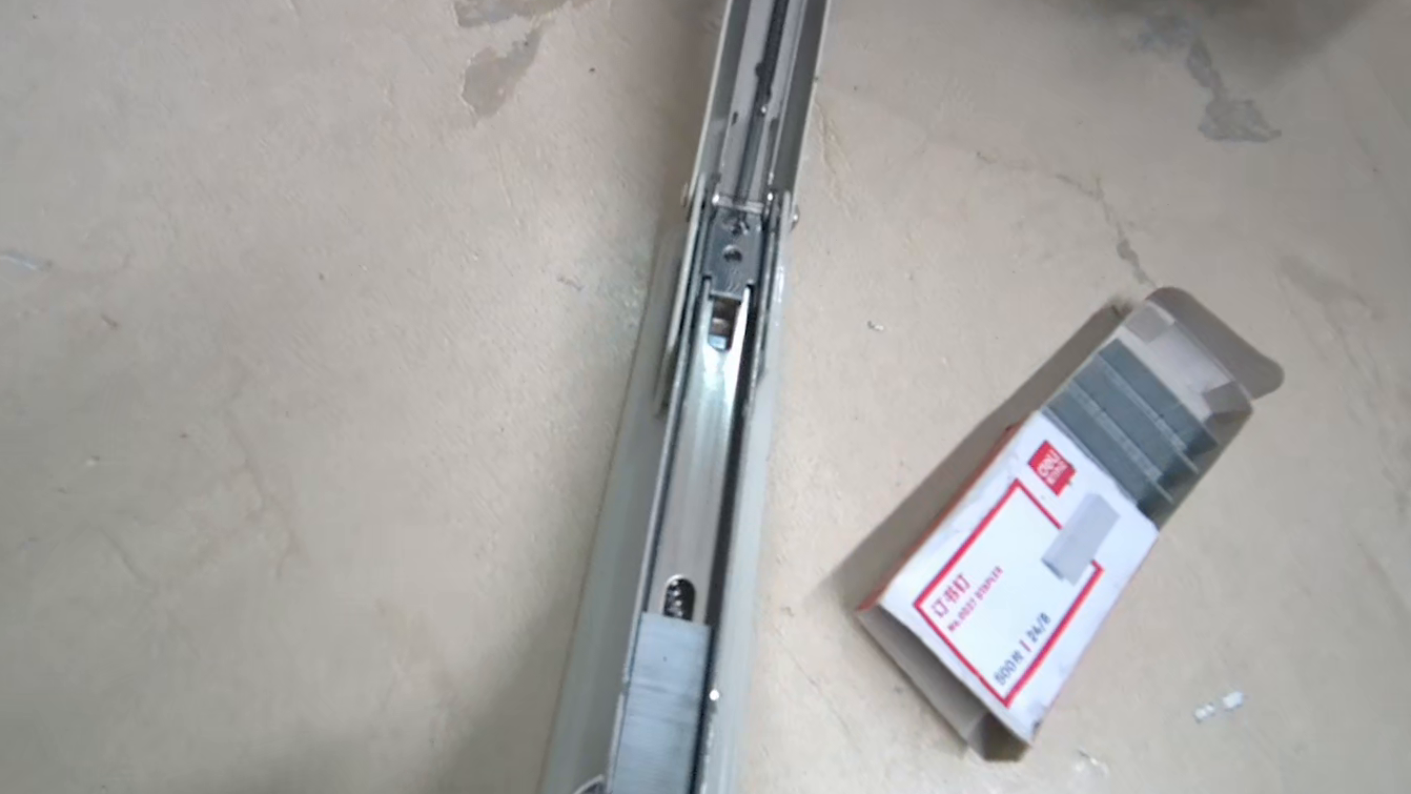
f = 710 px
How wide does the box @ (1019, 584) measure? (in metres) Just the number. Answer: 0.04
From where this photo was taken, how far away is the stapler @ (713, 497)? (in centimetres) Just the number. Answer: 15
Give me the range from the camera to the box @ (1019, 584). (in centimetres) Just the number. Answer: 15
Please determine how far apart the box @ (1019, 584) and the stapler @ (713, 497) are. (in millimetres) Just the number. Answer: 70
